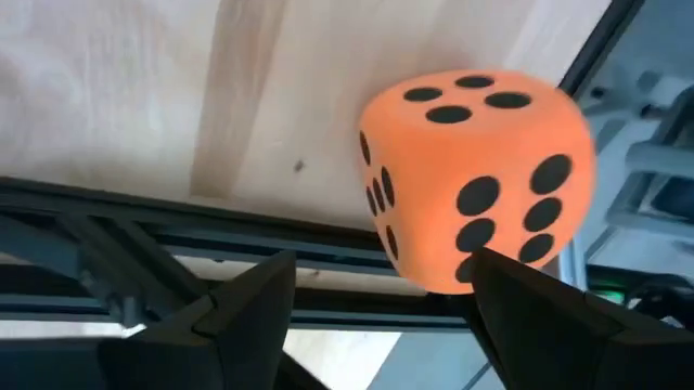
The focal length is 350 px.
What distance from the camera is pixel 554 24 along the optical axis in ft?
0.555

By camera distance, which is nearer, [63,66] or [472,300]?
[63,66]

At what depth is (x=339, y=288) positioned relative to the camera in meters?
0.224

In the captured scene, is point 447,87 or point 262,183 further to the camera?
point 262,183

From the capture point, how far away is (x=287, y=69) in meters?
0.155

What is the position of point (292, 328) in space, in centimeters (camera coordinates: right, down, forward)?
(-3.6, 8.1, 21.7)

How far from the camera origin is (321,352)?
256 mm

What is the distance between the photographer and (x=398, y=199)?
0.449 ft

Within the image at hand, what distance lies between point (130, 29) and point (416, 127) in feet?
0.381

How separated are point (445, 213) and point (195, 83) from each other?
0.382 feet

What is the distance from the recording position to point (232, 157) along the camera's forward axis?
172mm

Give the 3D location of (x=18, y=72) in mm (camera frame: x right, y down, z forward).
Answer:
(-126, -48, 133)

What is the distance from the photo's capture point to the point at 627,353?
0.172 ft

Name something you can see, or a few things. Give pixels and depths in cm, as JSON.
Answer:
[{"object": "orange dotted die", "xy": [477, 178], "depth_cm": 12.0}]

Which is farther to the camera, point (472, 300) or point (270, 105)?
point (472, 300)

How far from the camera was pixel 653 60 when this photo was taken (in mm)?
193

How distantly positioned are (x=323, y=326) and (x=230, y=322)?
16.8 cm

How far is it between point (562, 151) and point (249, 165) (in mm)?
136
